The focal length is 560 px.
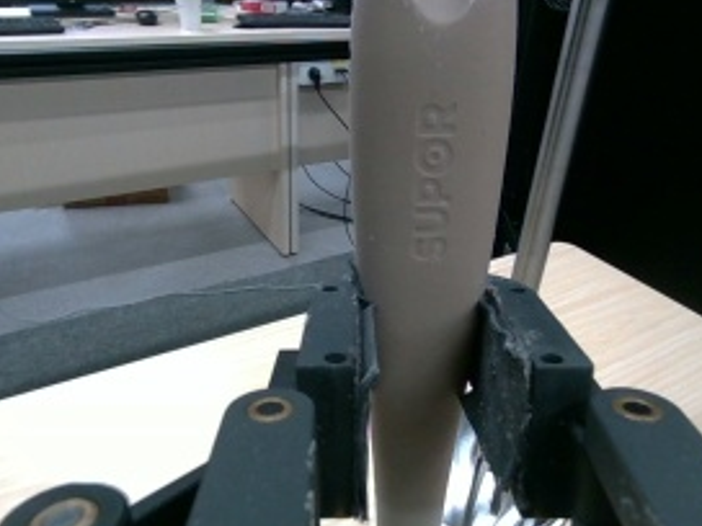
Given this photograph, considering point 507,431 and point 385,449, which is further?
point 385,449

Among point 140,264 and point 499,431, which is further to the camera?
point 140,264

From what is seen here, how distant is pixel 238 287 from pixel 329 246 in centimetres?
39.8

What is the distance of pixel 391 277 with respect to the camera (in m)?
0.092

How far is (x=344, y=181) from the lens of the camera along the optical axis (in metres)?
2.374

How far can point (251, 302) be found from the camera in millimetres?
1749

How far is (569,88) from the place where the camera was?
290 mm

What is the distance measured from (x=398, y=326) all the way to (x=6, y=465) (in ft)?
1.468

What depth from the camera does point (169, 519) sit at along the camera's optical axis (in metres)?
0.067

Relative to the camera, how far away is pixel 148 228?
2114 millimetres

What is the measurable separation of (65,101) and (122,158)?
7.74 inches

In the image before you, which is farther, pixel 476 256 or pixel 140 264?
pixel 140 264

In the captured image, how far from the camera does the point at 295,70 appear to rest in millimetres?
1647

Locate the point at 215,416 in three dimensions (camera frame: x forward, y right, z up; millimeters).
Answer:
(479, -115, -131)

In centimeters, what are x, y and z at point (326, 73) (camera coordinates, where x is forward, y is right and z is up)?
(169.4, -7.1, 56.5)

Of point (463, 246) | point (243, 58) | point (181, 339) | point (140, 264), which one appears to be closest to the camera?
point (463, 246)

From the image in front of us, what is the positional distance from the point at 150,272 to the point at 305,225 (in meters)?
0.610

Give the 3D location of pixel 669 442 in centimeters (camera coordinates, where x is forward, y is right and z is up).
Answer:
(6.2, 3.7, -2.1)

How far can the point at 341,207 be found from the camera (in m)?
2.302

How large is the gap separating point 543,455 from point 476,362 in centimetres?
2.6

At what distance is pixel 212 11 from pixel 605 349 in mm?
1556

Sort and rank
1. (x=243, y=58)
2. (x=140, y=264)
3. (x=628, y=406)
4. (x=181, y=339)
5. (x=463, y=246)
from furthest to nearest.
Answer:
(x=140, y=264) > (x=181, y=339) > (x=243, y=58) > (x=463, y=246) > (x=628, y=406)

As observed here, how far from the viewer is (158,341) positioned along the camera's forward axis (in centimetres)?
156.1
